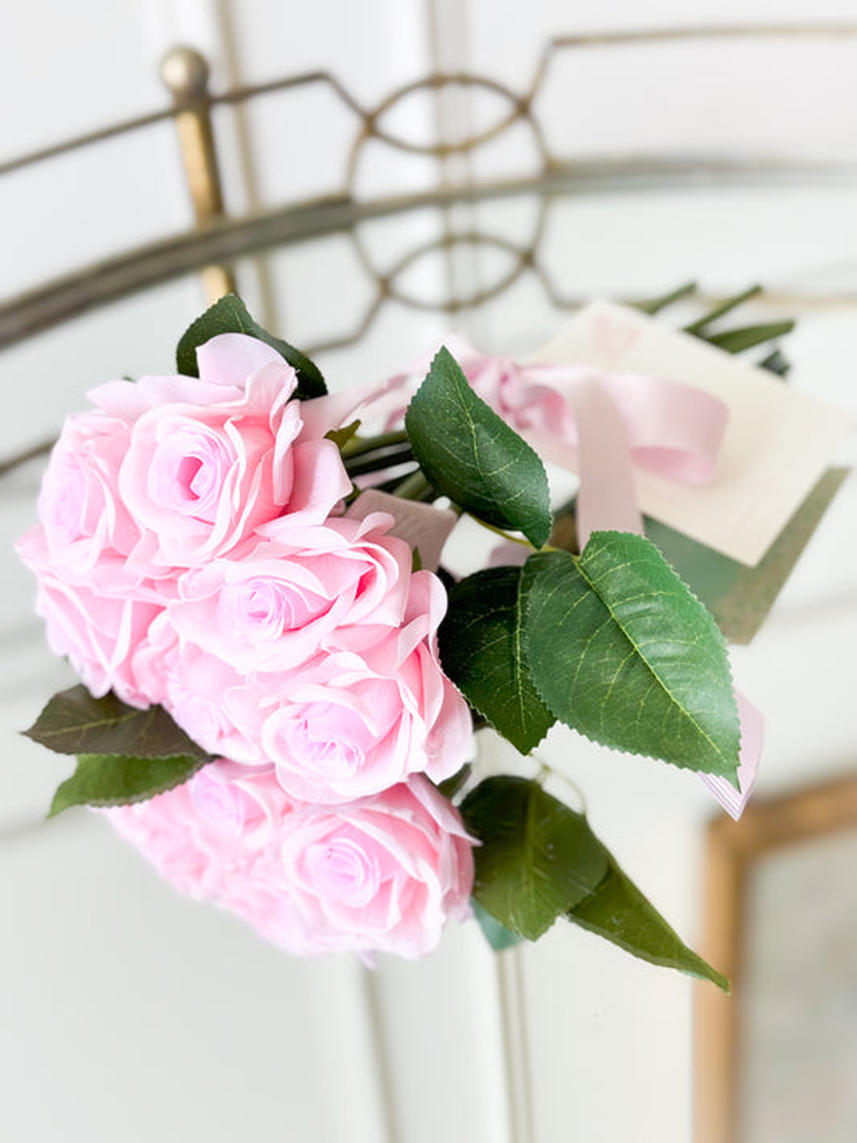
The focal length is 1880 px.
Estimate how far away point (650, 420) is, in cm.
73.0
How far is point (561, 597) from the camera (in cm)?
57.7
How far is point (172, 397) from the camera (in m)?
0.581
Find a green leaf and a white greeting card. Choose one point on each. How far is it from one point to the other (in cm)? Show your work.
Green leaf: pixel (631, 655), depth ≈ 56.0 cm
White greeting card: pixel (750, 444), depth ≈ 77.5 cm
Gap in the image plane ≈ 10.6 cm
Depth gap = 77.5 − 56.0 = 21.5 cm
Straight-line distance = √(gap in the image plane² + depth gap²) = √(10.6² + 21.5²) = 24.0 cm
